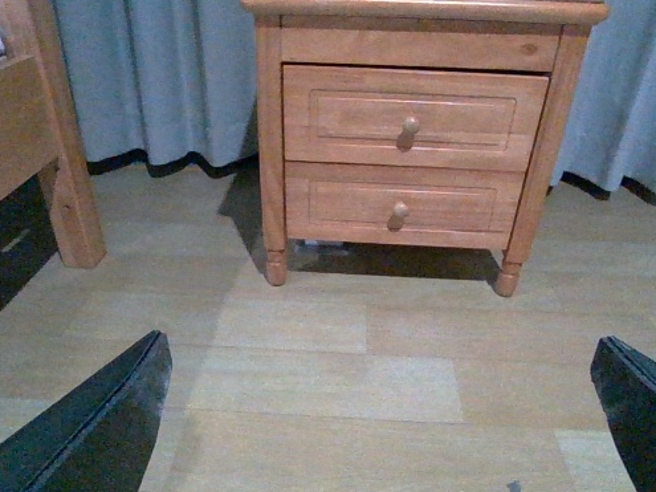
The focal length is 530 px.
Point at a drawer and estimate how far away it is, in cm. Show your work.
Location: (346, 116)
Edge pixels: (284, 112), (537, 124)
Size in pixels = sqrt((537 - 284)**2 + (124 - 112)**2) = 253 px
True size ~ 35.5 cm
Depth = focal length * true size / size in pixels = 530 * 35.5 / 253 = 74.4 cm
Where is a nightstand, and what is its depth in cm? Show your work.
Location: (416, 89)
Edge pixels: (258, 123), (561, 137)
Size in pixels = sqrt((561 - 258)**2 + (137 - 123)**2) = 303 px
True size ~ 42.9 cm
Depth = focal length * true size / size in pixels = 530 * 42.9 / 303 = 75.0 cm
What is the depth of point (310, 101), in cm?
74.1
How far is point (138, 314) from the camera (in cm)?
86.4
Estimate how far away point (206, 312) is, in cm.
87.9
